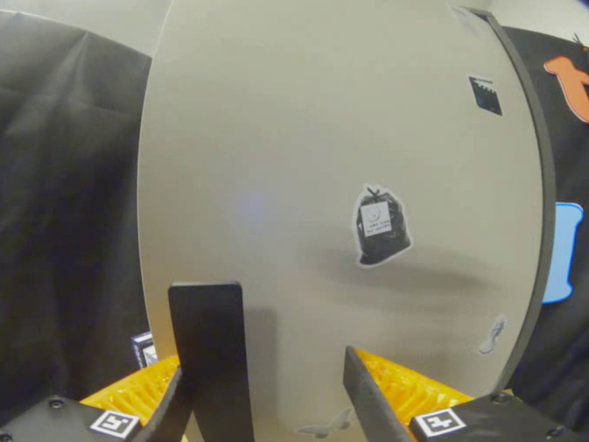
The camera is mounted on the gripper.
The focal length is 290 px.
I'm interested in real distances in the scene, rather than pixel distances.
Straight-line distance, the spot at pixel (312, 329) to the spot at pixel (318, 197): 8.3 centimetres.
Comparing the spot at pixel (118, 76) with the spot at pixel (312, 329), the object at greater depth is the spot at pixel (118, 76).
The depth at the spot at pixel (318, 197) is 15.2 centimetres.
From where the picture was taken, the spot at pixel (260, 124) is about 14.8 centimetres away.
By my estimate, the spot at pixel (88, 77) is 59.3 centimetres from the camera.
